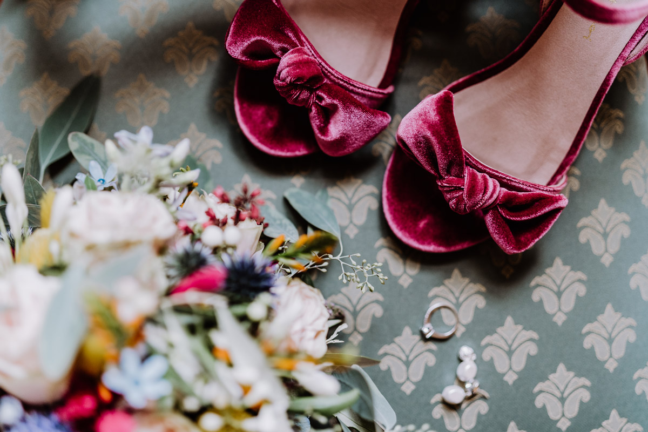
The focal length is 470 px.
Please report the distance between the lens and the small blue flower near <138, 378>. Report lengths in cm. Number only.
20.0
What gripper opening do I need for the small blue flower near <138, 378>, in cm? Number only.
2.9
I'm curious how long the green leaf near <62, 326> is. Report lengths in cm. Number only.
4.8
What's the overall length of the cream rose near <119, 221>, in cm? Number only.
5.0
